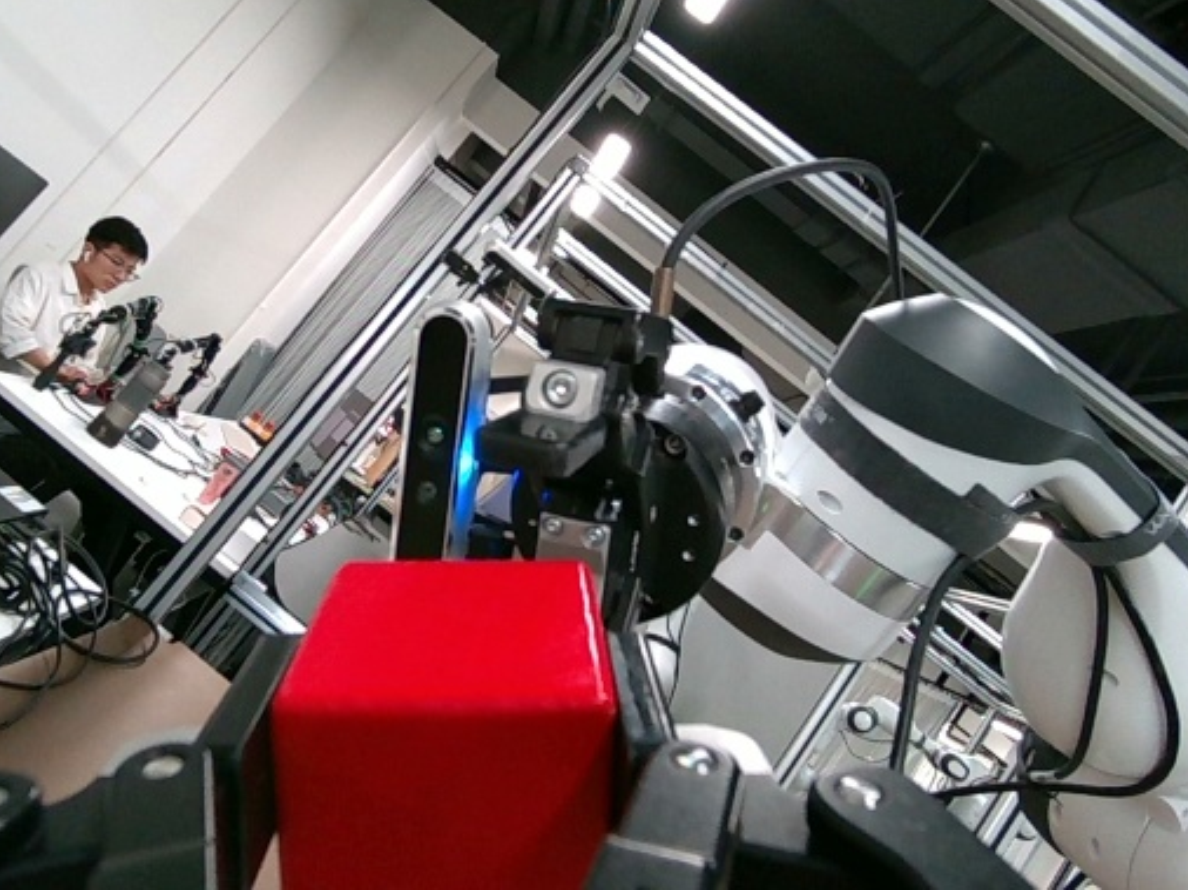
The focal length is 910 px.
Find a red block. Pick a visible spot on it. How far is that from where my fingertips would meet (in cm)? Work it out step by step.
Where the fingertips would meet: at (450, 680), depth ~ 16.4 cm
Red block: at (444, 700), depth ~ 12.6 cm
Forward = object depth - fingertip depth = 12.6 - 16.4 = -3.8 cm
Right of the fingertips ~ 0.2 cm
Down from the fingertips ~ -1.2 cm
Distance = sqrt(forward**2 + right**2 + down**2) = sqrt((-3.8)**2 + 0.2**2 + (-1.2)**2) = 4.0 cm
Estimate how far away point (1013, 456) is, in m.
0.371
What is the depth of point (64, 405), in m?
1.994
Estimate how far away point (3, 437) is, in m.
1.990
